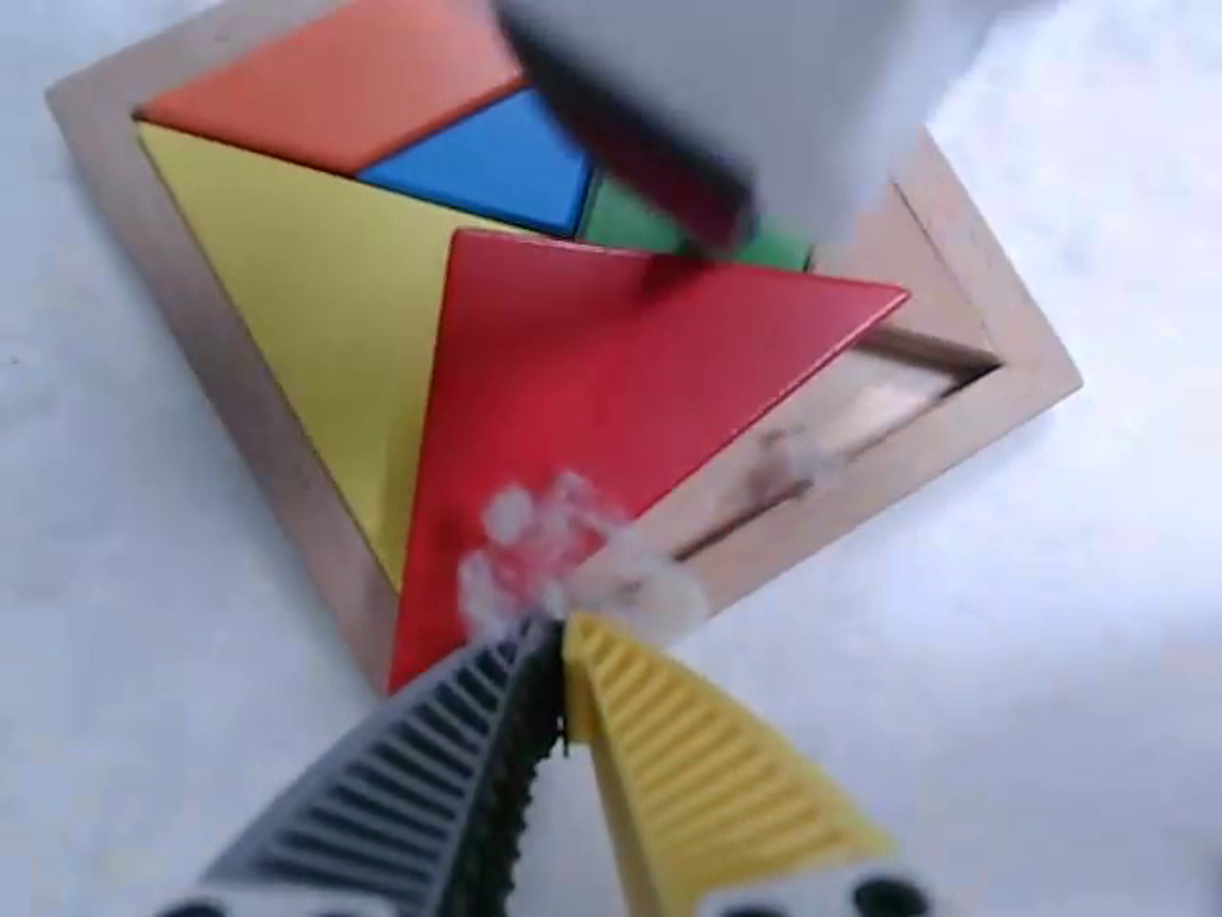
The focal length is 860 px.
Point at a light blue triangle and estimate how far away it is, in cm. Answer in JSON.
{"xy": [503, 163], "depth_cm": 13.3}
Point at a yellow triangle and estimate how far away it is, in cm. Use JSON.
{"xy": [329, 262], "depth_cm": 13.0}
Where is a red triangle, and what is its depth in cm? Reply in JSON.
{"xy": [608, 363], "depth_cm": 12.0}
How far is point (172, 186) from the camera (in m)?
0.131
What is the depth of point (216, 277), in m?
0.130
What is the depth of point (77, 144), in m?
0.131
